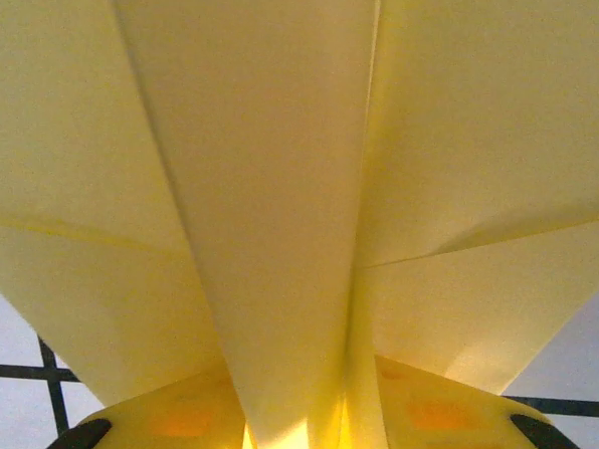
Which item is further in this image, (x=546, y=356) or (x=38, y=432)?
(x=38, y=432)

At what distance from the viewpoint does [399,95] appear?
3.12 inches

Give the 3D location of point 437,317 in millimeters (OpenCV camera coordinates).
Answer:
(31, 21, 88)

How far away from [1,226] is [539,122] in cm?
12.0

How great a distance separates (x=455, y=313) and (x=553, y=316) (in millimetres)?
20

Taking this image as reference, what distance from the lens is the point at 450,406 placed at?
6.8cm

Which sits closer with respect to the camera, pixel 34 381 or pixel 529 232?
pixel 529 232

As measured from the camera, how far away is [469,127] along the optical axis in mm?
80

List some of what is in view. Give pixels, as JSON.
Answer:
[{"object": "plane", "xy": [277, 187]}]

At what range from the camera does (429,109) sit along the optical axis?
0.261 ft

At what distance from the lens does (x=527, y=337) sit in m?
0.086

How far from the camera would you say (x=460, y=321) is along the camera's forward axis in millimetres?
88

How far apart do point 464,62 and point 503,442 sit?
0.066 meters

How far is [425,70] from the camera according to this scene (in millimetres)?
78

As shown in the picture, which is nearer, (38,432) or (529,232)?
(529,232)

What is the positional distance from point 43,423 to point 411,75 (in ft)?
0.426

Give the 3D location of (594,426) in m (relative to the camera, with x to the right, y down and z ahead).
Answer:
(0.066, 0.045, 0.087)

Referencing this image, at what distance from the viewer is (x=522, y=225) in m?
0.083
